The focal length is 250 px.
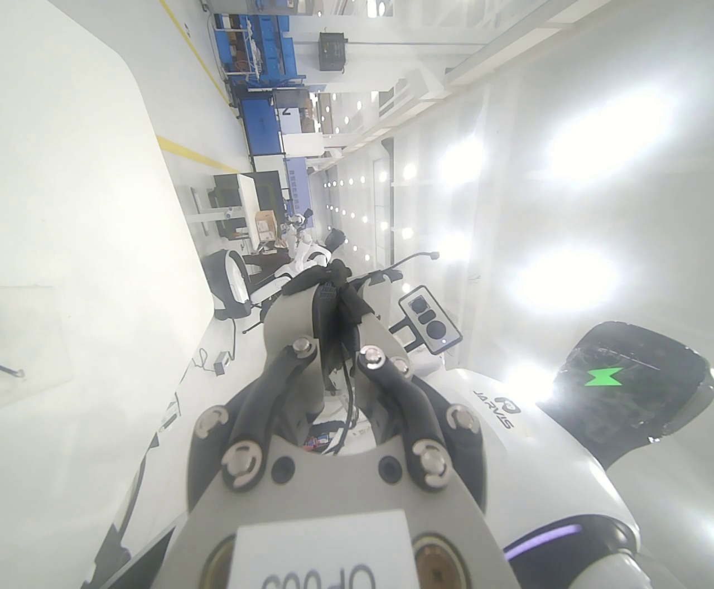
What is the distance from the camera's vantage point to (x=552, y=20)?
198.2cm

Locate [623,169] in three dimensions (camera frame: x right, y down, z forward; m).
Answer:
(2.057, -0.903, 1.823)

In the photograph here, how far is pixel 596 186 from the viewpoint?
6.806 ft

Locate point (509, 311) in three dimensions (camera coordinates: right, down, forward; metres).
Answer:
(2.261, 0.259, 3.384)

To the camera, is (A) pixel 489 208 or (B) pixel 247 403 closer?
(B) pixel 247 403

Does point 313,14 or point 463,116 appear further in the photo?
point 313,14

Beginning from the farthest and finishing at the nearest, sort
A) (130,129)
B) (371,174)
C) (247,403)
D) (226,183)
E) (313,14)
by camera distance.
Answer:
(371,174) → (313,14) → (226,183) → (130,129) → (247,403)

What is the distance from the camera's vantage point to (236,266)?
6.781ft

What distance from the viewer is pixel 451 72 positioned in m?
3.31

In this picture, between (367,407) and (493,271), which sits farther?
(493,271)

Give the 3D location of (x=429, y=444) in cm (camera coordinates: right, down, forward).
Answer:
(2.4, 4.2, 6.8)

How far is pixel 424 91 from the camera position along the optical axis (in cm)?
354.4

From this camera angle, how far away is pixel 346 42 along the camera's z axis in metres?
4.03

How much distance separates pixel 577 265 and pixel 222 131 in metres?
4.96

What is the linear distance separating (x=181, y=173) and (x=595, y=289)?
3769mm

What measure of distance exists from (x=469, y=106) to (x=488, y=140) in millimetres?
811

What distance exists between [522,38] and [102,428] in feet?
12.39

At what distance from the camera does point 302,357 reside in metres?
0.10

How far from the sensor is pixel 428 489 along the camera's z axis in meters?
0.06

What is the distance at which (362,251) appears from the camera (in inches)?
296.09

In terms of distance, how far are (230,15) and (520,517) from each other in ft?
22.16

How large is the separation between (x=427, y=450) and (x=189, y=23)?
5.08 meters

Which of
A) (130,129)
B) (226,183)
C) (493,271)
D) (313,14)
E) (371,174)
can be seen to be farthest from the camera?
(371,174)
